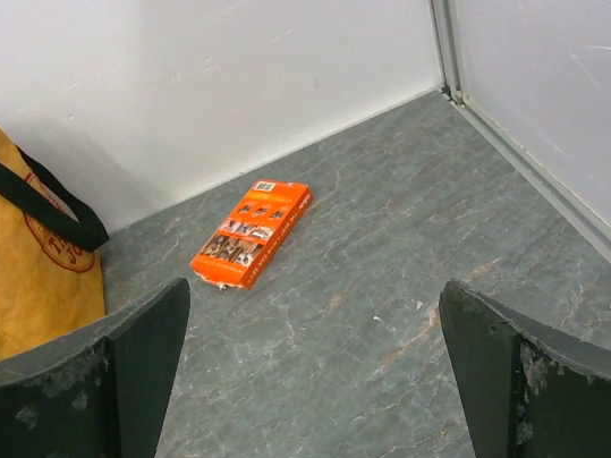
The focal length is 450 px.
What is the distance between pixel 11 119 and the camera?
68.3cm

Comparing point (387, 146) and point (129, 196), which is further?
point (129, 196)

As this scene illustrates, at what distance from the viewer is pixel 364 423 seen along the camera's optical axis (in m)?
0.405

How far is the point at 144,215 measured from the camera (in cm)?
80.0

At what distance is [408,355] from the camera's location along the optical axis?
0.434 metres

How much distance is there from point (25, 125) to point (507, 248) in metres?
0.708

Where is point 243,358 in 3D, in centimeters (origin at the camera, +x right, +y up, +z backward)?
(-7.1, -14.8, -50.5)

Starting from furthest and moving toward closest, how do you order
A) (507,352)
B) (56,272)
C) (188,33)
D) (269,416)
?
(188,33) > (56,272) > (269,416) > (507,352)

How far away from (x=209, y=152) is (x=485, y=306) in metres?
0.709

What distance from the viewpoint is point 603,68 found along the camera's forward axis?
0.387 meters

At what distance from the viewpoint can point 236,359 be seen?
0.507 metres

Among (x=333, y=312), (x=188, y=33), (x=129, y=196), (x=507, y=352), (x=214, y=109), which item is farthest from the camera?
(x=129, y=196)

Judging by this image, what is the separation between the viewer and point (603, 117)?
409 mm

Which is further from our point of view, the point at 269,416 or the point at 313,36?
the point at 313,36

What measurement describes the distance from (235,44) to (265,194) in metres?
0.229

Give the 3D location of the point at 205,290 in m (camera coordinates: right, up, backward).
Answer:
(-0.135, -0.084, -0.606)

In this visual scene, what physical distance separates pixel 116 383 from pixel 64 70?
27.07 inches

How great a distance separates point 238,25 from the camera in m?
0.655

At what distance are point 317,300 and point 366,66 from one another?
414mm

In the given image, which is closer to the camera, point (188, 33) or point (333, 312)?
point (333, 312)

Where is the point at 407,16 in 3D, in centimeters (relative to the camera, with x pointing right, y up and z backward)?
(15.9, 33.0, -68.8)

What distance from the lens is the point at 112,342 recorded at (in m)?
0.096

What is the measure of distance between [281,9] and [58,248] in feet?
1.519
